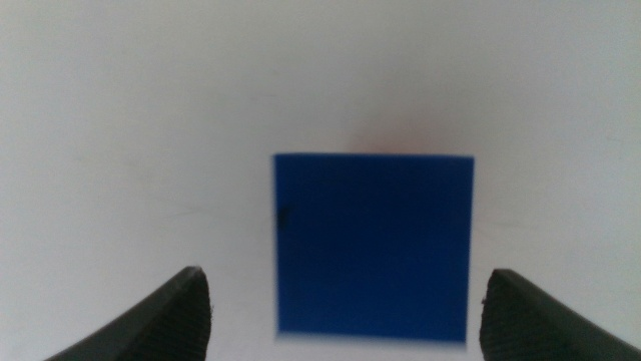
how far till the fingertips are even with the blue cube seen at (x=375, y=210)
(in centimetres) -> 2.7
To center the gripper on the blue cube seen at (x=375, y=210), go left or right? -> right
